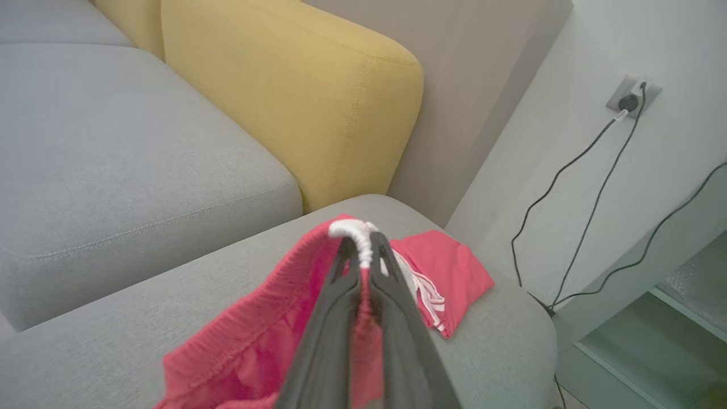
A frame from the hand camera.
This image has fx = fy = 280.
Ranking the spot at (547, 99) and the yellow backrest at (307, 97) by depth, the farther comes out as the spot at (547, 99).
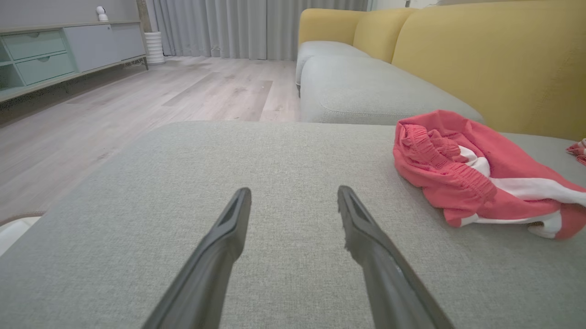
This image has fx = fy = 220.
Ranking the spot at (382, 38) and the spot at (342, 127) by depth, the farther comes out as the spot at (382, 38).
